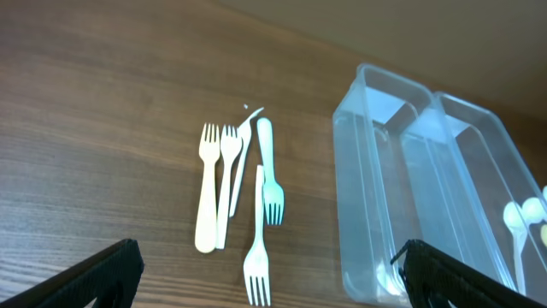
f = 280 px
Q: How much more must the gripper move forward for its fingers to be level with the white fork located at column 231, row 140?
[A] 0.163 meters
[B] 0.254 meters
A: [B]
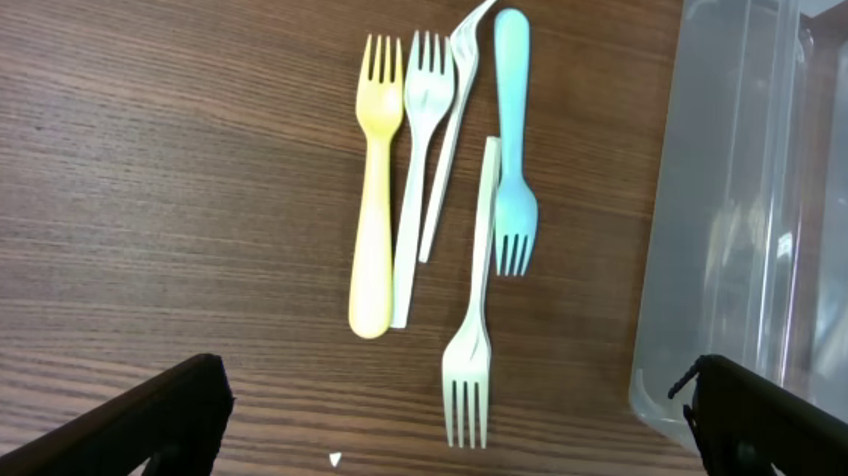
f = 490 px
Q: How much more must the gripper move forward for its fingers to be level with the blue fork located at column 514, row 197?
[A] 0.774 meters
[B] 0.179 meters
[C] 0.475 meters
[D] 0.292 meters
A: [B]
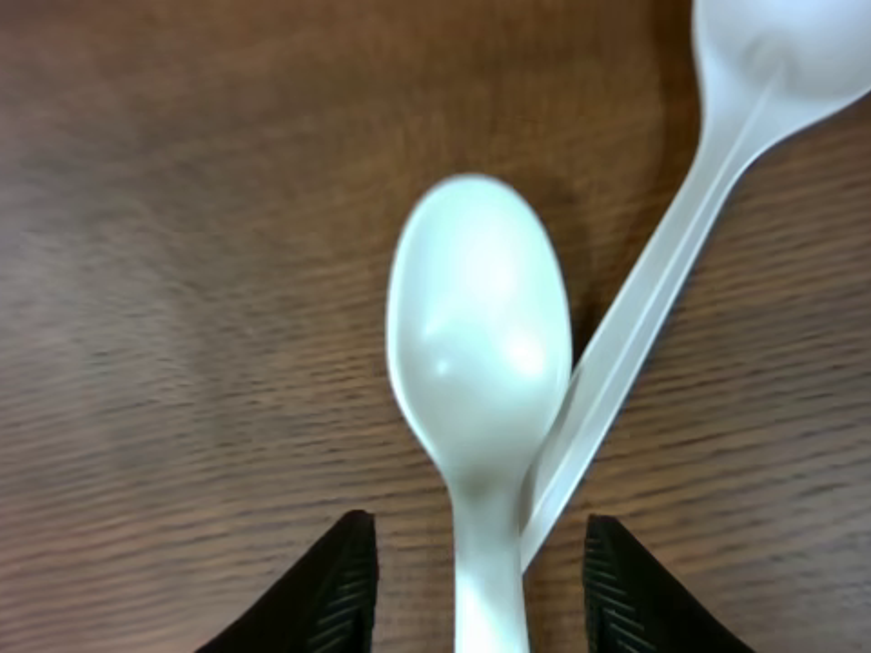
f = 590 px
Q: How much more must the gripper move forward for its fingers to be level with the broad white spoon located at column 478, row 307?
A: 0.025 meters
